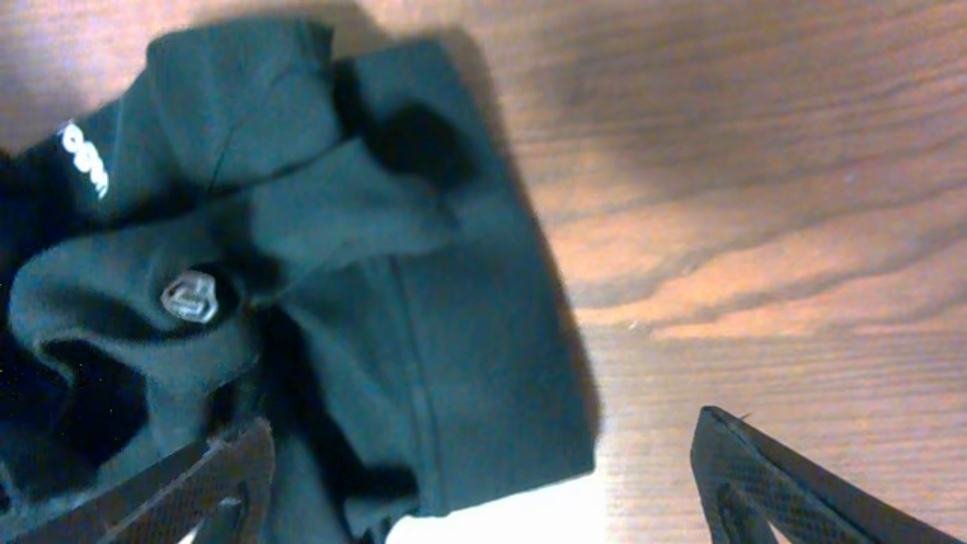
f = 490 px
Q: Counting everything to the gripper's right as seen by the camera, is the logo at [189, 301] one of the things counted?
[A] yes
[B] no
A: [B]
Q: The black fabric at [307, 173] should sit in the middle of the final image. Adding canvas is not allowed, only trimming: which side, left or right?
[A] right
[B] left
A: [A]
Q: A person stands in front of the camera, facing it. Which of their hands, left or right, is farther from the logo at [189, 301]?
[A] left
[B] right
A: [A]
